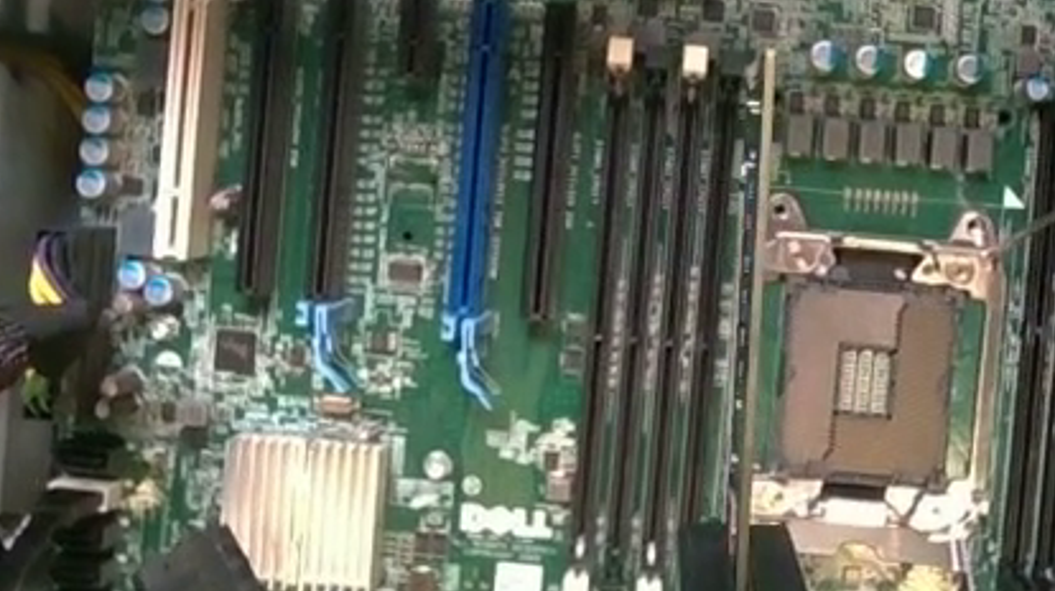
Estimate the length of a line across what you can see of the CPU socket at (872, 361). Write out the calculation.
True size ≈ 8.6 cm
Endpoints: (858, 543), (882, 238)
Apparent size = √((882 − 858)² + (543 − 238)²) = 306 px
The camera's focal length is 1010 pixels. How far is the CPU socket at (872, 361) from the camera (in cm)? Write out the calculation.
Depth = focal length × true size ÷ apparent size = 1010 × 8.6 ÷ 306 = 28.4 cm
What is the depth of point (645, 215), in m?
0.290
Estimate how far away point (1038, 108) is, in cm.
29.1
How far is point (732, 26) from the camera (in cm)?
29.1
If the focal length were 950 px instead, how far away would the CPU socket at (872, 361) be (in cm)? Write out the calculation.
Depth = focal length × true size ÷ apparent size = 950 × 8.6 ÷ 306 = 26.7 cm
